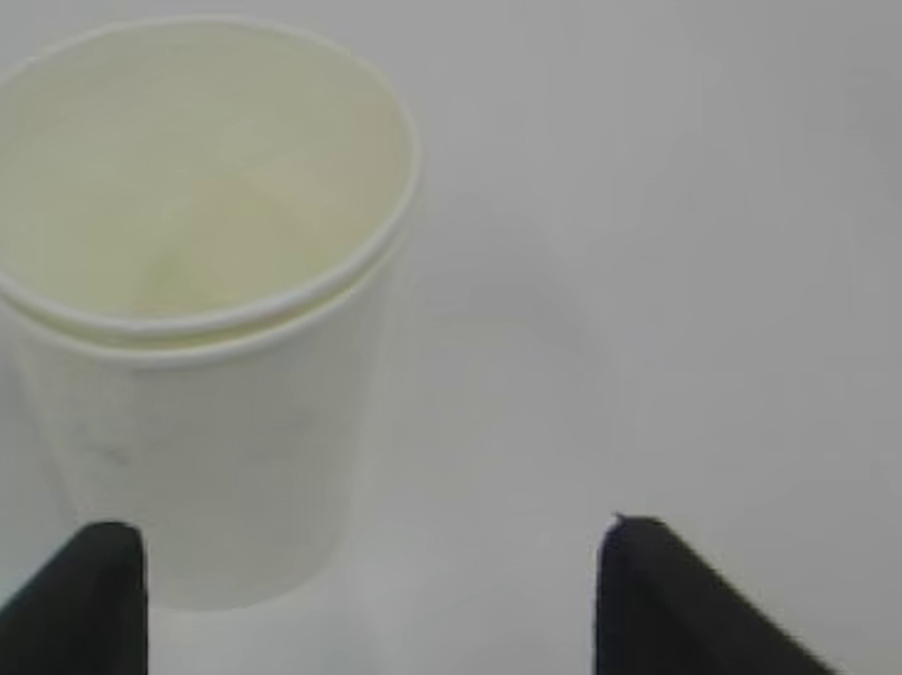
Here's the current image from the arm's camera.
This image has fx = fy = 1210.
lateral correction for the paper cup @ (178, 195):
Left.
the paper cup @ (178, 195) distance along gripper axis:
11.2 cm.
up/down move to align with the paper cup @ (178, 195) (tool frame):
Up: 1.0 cm.
